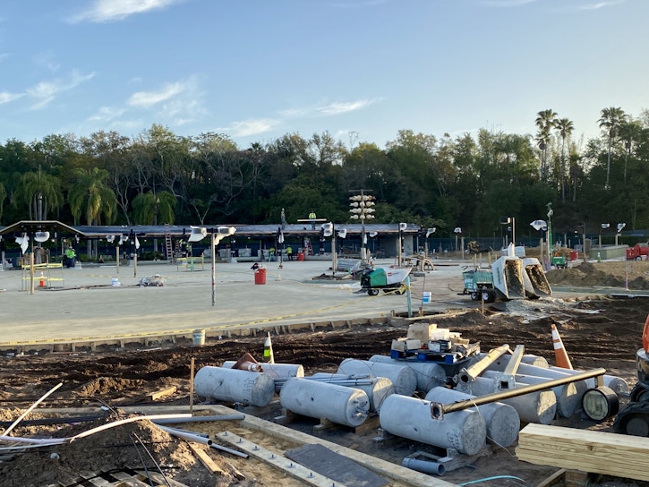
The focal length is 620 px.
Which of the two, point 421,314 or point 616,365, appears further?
point 421,314

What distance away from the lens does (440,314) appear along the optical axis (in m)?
18.4

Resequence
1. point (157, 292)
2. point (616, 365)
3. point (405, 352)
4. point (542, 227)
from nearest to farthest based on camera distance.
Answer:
point (405, 352) < point (616, 365) < point (157, 292) < point (542, 227)

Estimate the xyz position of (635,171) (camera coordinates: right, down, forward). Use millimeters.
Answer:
(38968, -9014, 75256)

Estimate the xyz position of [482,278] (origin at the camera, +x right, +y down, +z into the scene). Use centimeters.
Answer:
(572, 129, 2219)

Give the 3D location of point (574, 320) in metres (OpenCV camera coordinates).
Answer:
(7.25, 2.25, 17.58)

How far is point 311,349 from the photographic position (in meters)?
14.0

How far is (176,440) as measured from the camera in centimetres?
674

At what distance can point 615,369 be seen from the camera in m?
11.3

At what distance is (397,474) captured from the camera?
6004 millimetres

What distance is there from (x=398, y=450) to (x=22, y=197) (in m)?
74.9

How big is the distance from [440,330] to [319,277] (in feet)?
81.4

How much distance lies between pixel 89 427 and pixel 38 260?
51.0 m

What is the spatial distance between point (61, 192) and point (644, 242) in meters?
67.4

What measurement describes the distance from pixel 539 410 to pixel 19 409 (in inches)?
262

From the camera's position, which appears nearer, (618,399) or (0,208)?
(618,399)

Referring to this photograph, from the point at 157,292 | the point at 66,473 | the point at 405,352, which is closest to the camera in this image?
the point at 66,473

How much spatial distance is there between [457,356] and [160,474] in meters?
4.48

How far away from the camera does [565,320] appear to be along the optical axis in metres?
17.8

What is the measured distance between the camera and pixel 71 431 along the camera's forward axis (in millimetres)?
6942

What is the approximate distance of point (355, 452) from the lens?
672 centimetres

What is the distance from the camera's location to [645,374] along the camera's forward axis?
6314 mm
